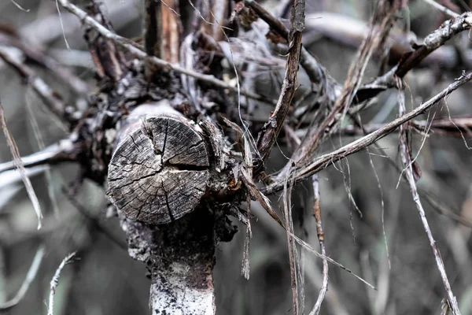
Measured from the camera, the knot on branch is 11.4in away.
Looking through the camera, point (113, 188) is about 11.5in away.
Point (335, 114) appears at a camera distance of 13.4in.
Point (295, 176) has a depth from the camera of 11.7in.
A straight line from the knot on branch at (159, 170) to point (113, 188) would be 0.7in long.
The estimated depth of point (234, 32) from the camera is 15.5in.
